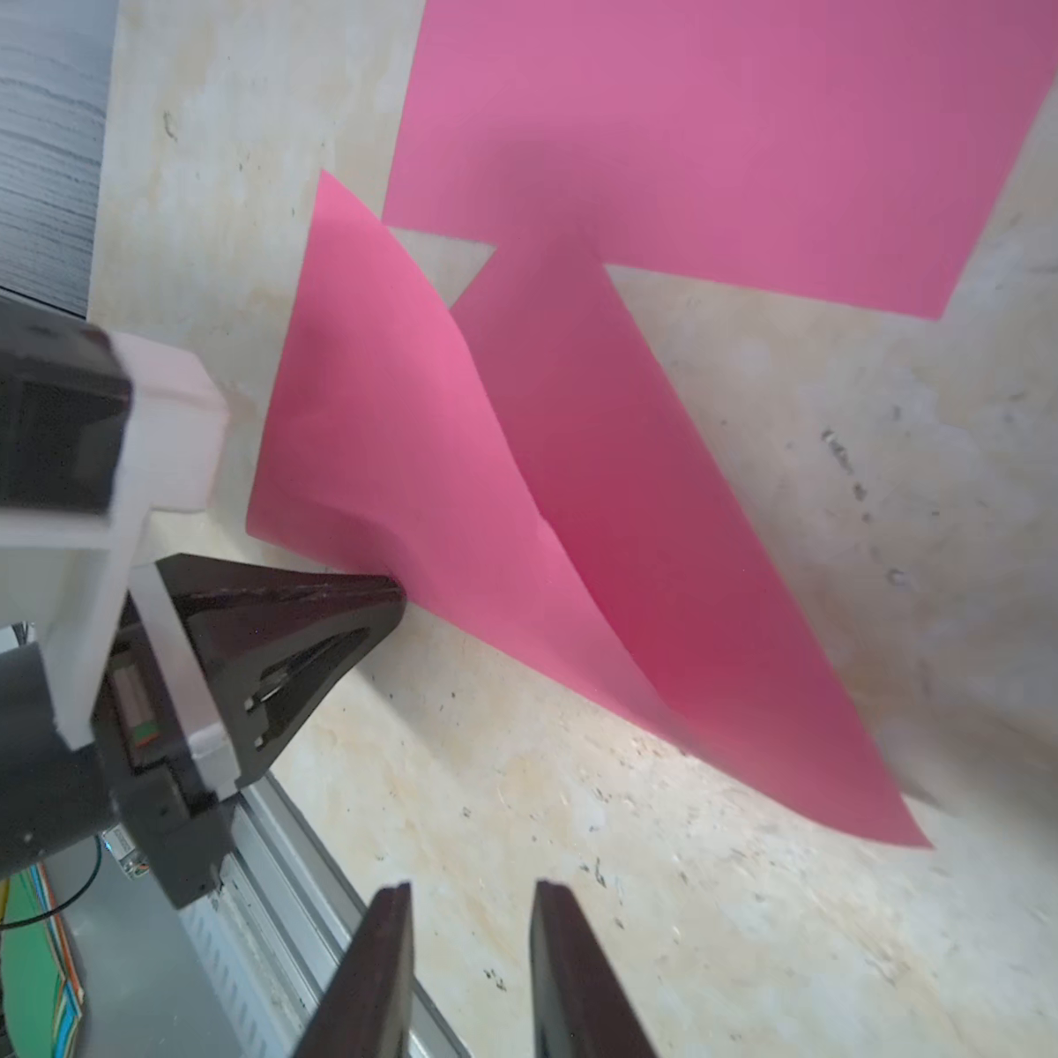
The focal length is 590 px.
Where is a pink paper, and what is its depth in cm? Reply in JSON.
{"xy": [778, 145], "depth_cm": 13.8}
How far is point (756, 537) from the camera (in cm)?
14.5
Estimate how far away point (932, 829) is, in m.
0.124
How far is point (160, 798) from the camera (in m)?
0.142
